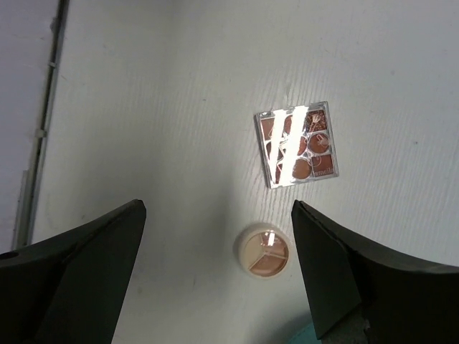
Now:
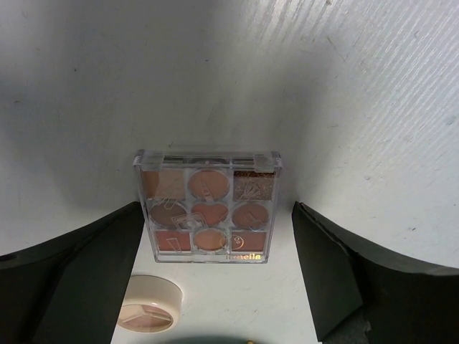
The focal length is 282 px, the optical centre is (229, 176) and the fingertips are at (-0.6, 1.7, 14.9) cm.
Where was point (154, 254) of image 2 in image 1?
[269, 185]
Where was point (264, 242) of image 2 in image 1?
[332, 161]
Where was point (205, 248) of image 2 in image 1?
[300, 177]
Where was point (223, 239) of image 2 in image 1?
[308, 165]
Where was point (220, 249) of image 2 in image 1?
[308, 176]
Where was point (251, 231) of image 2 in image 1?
[322, 154]
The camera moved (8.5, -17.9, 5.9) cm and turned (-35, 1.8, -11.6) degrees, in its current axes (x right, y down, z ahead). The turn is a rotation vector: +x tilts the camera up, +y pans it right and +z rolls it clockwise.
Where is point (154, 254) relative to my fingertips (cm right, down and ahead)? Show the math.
In image 1: (269, 185)
Lens distortion: small
With the camera's turn undone = (269, 185) rotated by (35, -1.8, 11.6) degrees = (283, 3)
Shift in y = 3 − 254 = -251 px
Pixels from centre = 3 − 176 = -173 px
Depth = (focal length × move down − pixels from centre × move ahead) ÷ shift = (282 × (-17.9) − (-173) × 5.9) ÷ (-251) = (-5047.8 − (-1020.7)) ÷ (-251) = -4027.1 ÷ (-251) = 16.0 cm
Right of the camera = (x − centre x) × depth ÷ focal length = (154 − 229) × 16.0 ÷ 282 = -4.3 cm
Down from the camera = (y − centre y) × depth ÷ focal length = (254 − 176) × 16.0 ÷ 282 = 4.4 cm
From the fingertips = (right, down, depth) − fingertips = (-4.3, 4.4, 16.0) − (-0.6, 1.7, 14.9) = (-3.7, 2.7, 1.1) cm
Is that point where the fingertips would close? no
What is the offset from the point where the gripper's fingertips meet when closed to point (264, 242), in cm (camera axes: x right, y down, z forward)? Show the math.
In image 1: (332, 161)
Lens distortion: small
With the camera's turn undone = (332, 161) rotated by (35, -1.8, 11.6) degrees = (366, -13)
Shift in y = -13 − 242 = -255 px
Pixels from centre = -13 − 176 = -189 px
Depth = (focal length × move down − pixels from centre × move ahead) ÷ shift = (282 × (-17.9) − (-189) × 5.9) ÷ (-255) = (-5047.8 − (-1115.1)) ÷ (-255) = -3932.7 ÷ (-255) = 15.4 cm
Right of the camera = (x − centre x) × depth ÷ focal length = (264 − 229) × 15.4 ÷ 282 = 1.9 cm
Down from the camera = (y − centre y) × depth ÷ focal length = (242 − 176) × 15.4 ÷ 282 = 3.6 cm
From the fingertips = (right, down, depth) − fingertips = (1.9, 3.6, 15.4) − (-0.6, 1.7, 14.9) = (2.5, 1.9, 0.5) cm
Is that point where the fingertips would close? maybe
